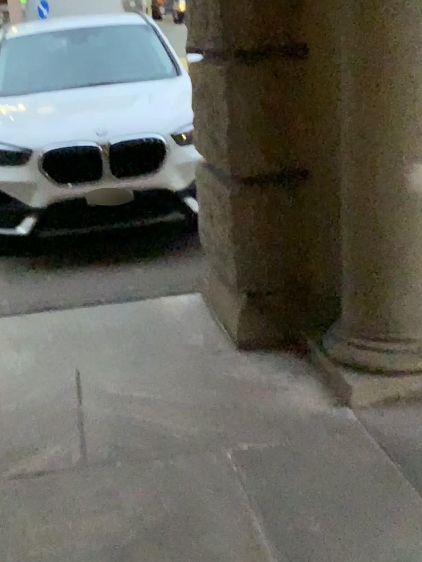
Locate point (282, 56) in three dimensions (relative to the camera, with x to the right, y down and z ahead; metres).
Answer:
(0.29, -0.92, 3.71)

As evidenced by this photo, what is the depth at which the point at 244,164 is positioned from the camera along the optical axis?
12.5 feet

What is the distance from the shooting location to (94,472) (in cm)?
294

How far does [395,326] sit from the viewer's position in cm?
345

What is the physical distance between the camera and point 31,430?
328 cm

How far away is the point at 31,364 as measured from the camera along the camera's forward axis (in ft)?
13.0

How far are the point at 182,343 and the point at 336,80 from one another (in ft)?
4.43

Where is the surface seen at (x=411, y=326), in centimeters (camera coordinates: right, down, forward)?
(76, 18, 345)

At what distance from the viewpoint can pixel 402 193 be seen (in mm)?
3303

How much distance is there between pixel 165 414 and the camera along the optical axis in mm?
3362

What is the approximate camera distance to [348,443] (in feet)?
10.0

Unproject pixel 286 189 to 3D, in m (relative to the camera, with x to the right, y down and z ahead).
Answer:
(0.32, -0.39, 3.88)

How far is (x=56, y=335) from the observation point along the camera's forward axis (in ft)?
14.1
